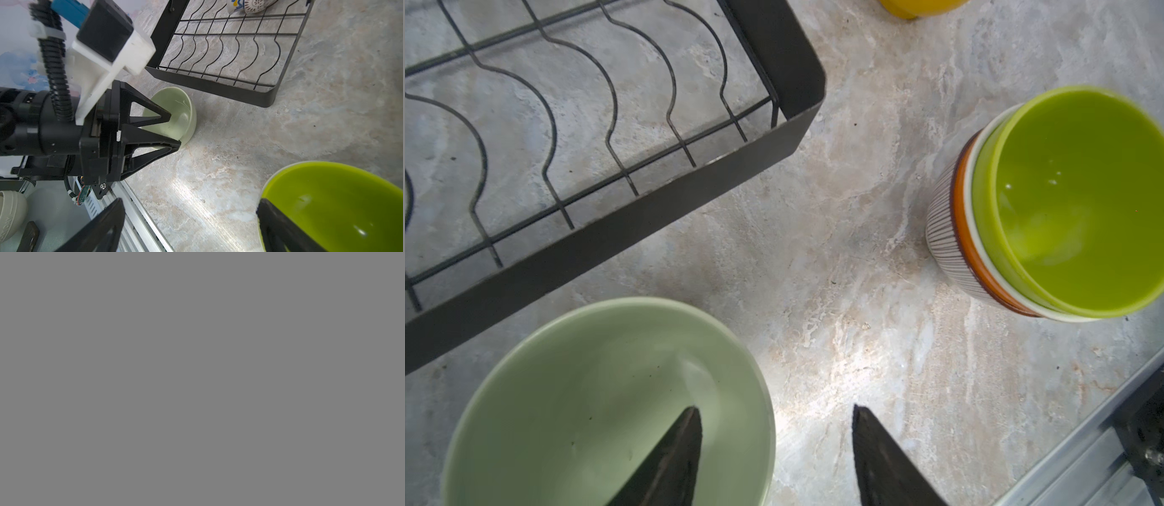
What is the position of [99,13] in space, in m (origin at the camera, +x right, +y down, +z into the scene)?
(-0.059, -0.067, 0.090)

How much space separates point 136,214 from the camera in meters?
0.308

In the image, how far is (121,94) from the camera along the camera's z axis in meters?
0.181

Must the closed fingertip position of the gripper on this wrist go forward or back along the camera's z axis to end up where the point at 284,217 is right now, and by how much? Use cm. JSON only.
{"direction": "back", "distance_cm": 1.8}

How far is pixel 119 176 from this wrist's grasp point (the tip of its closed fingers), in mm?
96

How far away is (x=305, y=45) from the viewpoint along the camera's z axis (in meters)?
0.244

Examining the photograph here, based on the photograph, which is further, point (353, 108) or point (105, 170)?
point (353, 108)

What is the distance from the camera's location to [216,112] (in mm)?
289

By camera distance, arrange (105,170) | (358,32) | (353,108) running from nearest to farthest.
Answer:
(105,170)
(353,108)
(358,32)

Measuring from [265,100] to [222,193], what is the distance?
0.160 metres

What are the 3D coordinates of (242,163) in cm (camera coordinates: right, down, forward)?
(8.5, 6.0, 24.1)

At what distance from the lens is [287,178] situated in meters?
0.149

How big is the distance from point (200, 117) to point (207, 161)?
86 mm

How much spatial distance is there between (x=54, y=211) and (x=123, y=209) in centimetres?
56.0

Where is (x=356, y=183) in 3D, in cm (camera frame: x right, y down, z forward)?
(14.8, 4.8, 12.7)

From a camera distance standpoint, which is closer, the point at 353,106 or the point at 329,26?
the point at 353,106

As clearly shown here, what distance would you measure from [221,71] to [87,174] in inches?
10.90

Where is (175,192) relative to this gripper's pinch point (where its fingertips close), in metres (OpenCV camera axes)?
(-0.035, 0.074, 0.187)

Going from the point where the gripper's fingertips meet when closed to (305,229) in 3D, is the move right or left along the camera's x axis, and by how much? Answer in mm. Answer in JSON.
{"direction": "right", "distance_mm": 128}

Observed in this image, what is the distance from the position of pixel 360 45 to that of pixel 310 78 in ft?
0.241

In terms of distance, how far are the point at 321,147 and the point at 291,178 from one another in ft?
0.312

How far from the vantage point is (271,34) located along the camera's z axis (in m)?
0.271

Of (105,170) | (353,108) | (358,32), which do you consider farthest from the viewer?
(358,32)

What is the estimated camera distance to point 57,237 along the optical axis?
0.401 metres

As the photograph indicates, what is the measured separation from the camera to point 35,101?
0.390 feet

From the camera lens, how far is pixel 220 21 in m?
0.341

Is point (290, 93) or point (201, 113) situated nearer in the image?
point (290, 93)
